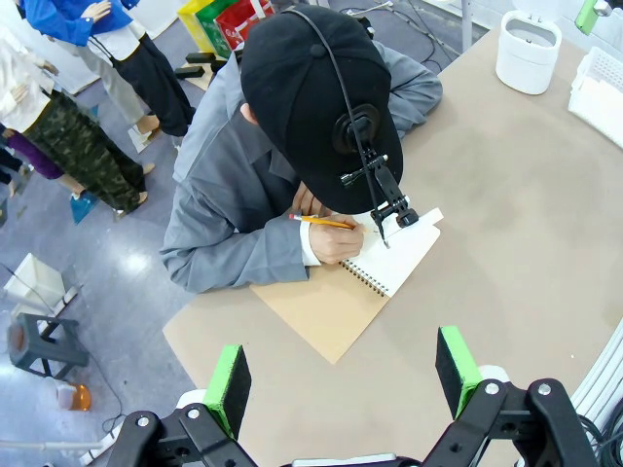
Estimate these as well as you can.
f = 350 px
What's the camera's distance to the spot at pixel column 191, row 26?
Maybe 222.0 cm.
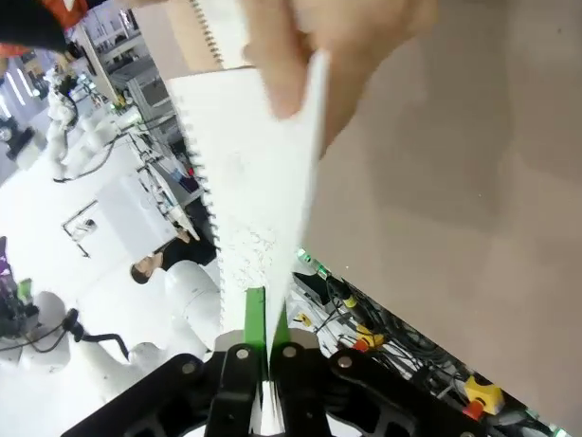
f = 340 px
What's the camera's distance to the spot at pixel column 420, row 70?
Maybe 20.0 cm.
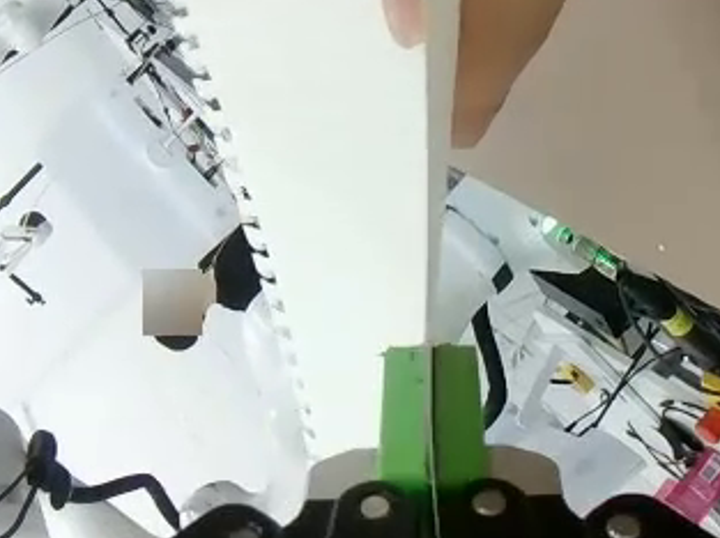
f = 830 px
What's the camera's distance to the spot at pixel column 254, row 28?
Maybe 18.5 cm.
